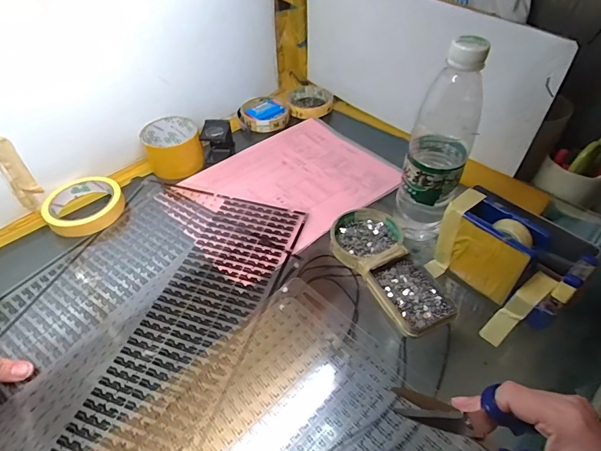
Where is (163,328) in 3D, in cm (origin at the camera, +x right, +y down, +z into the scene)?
(-13.6, 10.2, 38.5)

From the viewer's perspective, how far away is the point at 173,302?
40.6 centimetres

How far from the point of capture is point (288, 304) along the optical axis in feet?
1.320

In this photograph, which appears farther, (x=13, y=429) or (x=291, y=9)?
(x=291, y=9)

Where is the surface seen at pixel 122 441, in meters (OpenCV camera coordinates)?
(-0.145, 0.176, 0.315)

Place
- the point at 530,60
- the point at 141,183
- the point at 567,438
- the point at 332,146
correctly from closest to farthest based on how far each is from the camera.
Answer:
the point at 567,438 → the point at 530,60 → the point at 141,183 → the point at 332,146

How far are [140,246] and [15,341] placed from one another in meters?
0.149

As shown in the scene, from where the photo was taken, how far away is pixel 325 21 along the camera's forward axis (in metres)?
0.609

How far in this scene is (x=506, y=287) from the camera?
38.8 cm

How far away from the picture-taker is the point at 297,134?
61.4 centimetres

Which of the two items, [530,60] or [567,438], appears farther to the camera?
[530,60]

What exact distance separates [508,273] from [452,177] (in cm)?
10.7

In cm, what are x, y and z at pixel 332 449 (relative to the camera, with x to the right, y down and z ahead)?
(3.1, 21.9, 37.8)

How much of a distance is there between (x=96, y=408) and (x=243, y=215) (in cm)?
25.4

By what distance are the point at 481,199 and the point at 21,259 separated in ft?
1.801

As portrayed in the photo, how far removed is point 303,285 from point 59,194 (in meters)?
0.344

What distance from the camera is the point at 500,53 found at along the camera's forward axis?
446mm

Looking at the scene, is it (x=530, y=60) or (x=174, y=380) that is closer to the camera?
(x=174, y=380)

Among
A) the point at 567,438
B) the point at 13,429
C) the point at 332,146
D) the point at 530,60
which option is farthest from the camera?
the point at 332,146

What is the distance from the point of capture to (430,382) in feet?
1.799

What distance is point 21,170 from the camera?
46.2 centimetres

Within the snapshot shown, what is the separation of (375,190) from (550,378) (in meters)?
0.428

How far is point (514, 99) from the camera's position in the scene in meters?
0.462
